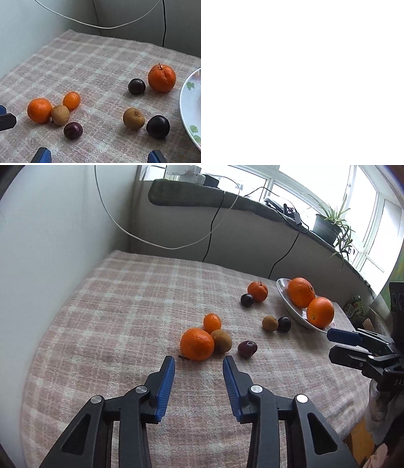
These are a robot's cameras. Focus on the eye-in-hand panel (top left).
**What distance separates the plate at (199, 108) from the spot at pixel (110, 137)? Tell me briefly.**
Roughly 118 mm in a straight line.

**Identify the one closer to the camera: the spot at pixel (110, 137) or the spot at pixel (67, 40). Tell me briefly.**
The spot at pixel (110, 137) is closer to the camera.

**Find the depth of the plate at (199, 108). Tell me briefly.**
It's 201 mm away.

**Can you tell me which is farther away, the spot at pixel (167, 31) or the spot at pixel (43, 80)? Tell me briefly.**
The spot at pixel (167, 31) is further away.

